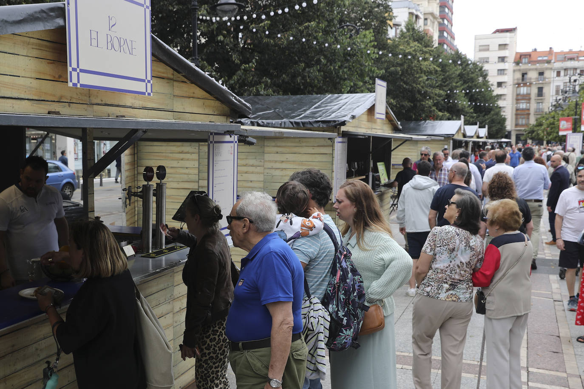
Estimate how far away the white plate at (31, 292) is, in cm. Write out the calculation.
Opposite edges: (18, 293), (63, 293)
Physical span ≈ 30.4 cm
Apparent span = 63 − 18 = 45 px
Focal length ≈ 490 px
Distance = focal length × physical span ÷ apparent span = 490 × 30.4 ÷ 45 = 331.0 cm
